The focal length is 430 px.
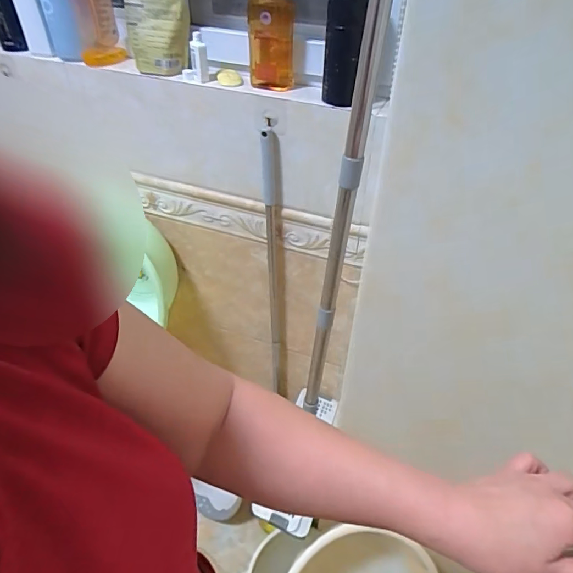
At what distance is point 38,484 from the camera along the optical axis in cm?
19.5

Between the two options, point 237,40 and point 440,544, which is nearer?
point 440,544

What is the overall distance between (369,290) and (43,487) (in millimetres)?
486

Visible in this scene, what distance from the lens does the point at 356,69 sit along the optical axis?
1.920ft

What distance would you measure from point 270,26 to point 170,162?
1.044ft

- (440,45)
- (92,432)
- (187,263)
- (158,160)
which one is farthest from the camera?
(187,263)

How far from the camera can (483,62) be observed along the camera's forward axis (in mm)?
395

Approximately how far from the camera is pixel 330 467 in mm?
339

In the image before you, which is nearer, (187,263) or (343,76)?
(343,76)

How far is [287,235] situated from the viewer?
32.53 inches

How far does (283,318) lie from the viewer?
0.976 m

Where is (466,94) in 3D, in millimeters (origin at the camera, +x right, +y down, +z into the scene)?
(184, -197, 421)

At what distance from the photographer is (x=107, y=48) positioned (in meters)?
0.704

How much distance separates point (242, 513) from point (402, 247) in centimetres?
113.2

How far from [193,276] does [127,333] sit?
0.714m

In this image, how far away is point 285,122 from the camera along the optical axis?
68.0 cm

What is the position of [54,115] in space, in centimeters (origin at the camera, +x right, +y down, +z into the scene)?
(-43.6, -32.4, 80.7)

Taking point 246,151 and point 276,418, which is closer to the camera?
point 276,418

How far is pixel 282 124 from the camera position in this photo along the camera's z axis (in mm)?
683

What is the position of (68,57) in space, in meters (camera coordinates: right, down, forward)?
(-0.373, -0.393, 0.724)

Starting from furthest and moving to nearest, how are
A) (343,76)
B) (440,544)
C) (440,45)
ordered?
(343,76) → (440,45) → (440,544)

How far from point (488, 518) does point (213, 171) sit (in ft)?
2.181

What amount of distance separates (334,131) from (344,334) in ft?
1.486
